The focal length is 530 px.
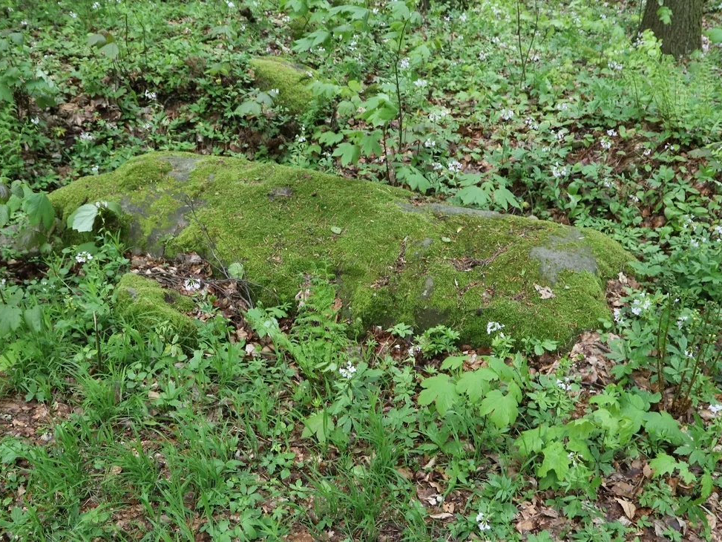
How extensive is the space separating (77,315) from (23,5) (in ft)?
21.7

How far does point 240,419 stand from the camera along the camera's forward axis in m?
3.20

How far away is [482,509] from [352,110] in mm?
3594

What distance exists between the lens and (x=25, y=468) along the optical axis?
3029mm

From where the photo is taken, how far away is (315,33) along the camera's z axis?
4529mm

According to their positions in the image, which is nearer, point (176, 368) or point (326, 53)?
point (176, 368)

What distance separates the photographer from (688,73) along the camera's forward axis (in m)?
6.75

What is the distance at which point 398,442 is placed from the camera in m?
3.10

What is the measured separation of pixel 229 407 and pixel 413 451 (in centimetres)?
116

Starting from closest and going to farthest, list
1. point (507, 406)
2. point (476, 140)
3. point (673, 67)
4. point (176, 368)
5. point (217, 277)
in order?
point (507, 406) → point (176, 368) → point (217, 277) → point (476, 140) → point (673, 67)

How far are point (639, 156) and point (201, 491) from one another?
4896mm

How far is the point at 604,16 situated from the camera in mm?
8925

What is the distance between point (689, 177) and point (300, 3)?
13.0 feet

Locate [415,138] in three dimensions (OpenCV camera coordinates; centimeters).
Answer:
(57, -138, 553)

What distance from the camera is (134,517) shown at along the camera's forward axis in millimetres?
2815

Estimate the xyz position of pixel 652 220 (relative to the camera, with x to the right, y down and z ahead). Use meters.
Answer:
(2.64, -0.45, 4.71)

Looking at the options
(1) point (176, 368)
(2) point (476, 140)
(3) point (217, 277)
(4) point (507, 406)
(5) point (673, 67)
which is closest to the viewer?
(4) point (507, 406)

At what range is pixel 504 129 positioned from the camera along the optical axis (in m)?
5.73

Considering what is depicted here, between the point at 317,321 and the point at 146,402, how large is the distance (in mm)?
1200

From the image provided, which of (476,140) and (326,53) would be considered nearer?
(476,140)

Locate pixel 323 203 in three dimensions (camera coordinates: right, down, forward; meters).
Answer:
(-0.32, -0.57, 4.53)

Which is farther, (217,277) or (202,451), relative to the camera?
(217,277)

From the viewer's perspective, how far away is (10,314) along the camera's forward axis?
3395 millimetres
